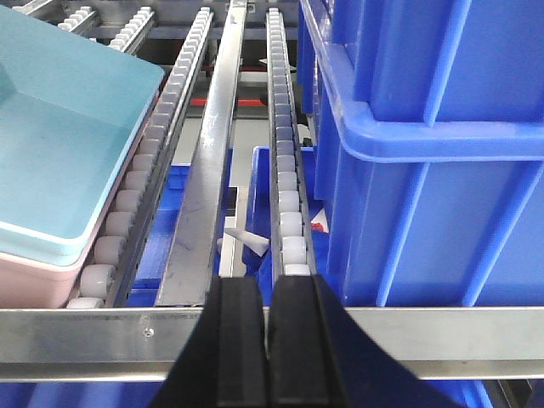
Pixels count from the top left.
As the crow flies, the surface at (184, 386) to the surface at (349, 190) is 24.2 cm.
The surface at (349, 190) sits 30.1 cm from the camera.
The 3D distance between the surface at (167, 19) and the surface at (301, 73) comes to 46.5 cm.
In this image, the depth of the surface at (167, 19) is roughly 102.4 cm.
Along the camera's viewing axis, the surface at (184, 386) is 7.2 cm out.
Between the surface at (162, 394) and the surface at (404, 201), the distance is 22.8 cm.
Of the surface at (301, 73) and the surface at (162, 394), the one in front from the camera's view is the surface at (162, 394).
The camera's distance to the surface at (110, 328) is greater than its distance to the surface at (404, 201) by 5.4 cm.
